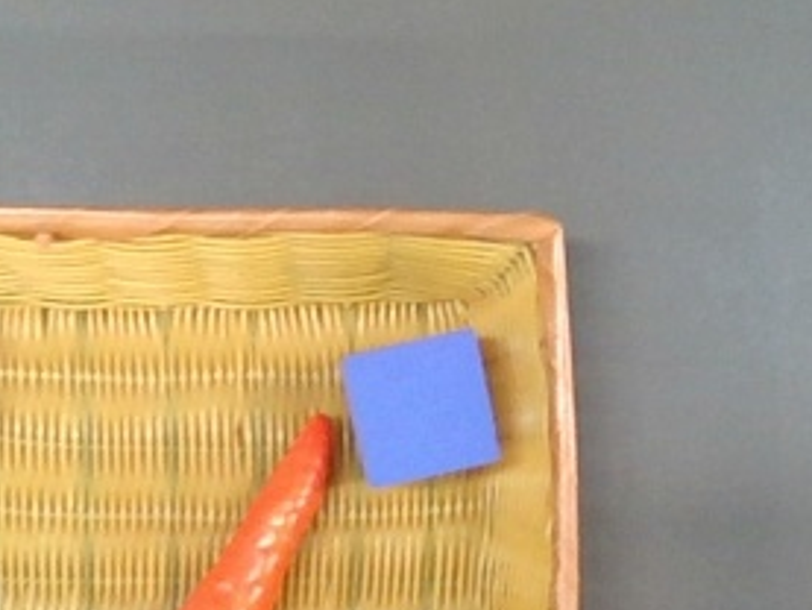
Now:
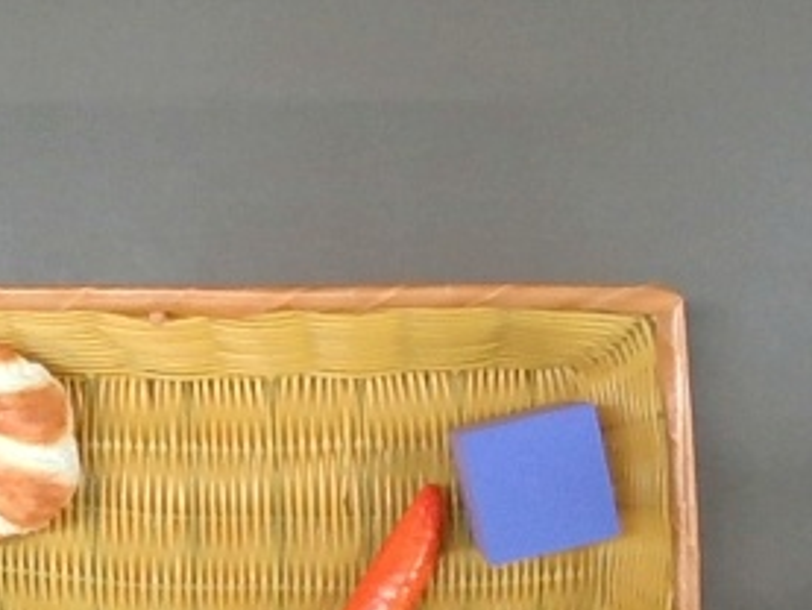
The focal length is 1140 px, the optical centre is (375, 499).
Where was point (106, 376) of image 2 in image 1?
[1, 305]
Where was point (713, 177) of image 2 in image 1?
[603, 118]
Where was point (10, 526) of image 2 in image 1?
out of view
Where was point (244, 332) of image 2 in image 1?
[133, 257]
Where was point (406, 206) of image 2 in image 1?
[300, 140]
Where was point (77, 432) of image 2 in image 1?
out of view
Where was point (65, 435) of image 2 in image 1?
out of view
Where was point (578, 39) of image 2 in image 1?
out of view
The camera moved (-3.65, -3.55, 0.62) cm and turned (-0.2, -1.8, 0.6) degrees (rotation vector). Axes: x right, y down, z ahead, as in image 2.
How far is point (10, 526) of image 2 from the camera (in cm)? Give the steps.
Same point in image 1: out of view, so can't triangulate
Estimated depth ≈ 52.0 cm
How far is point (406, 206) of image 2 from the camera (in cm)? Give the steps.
Same point in image 1: (300, 140)
Lens distortion: small
With the camera's turn undone = (300, 140) rotated by (0.2, 1.8, -0.6) degrees = (332, 137)
Shift in x = 332 - 406 = -74 px
Pixels from centre = 332 - 375 = -43 px
Depth = (focal length × move right - pixels from centre × move ahead) / shift = (1140 × (-3.65) - (-43) × 0.62) / (-74) = (-4161 - (-26.66)) / (-74) = -4134.34 / (-74) = 55.9 cm
